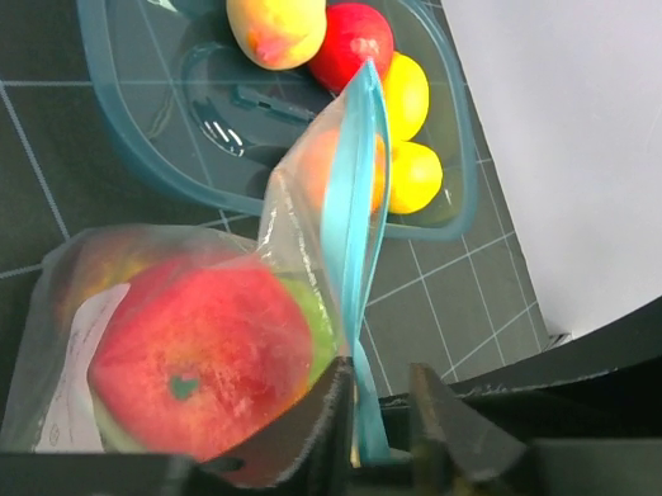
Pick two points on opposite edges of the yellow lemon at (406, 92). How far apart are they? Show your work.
Actual size ≈ 7.7 cm
Edges: (400, 54), (413, 135)
Size in pixels = √((413 − 400)² + (135 − 54)²) = 82 px
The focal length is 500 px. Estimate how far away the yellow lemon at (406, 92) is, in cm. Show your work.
Distance from the camera = focal length × actual size / size in pixels = 500 × 7.7 / 82 = 47.0 cm
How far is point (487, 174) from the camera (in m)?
0.698
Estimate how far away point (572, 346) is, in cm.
16.1
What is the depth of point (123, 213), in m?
0.324
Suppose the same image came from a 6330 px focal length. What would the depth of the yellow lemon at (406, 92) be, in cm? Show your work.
Distance from the camera = focal length × actual size / size in pixels = 6330 × 7.7 / 82 = 594.4 cm
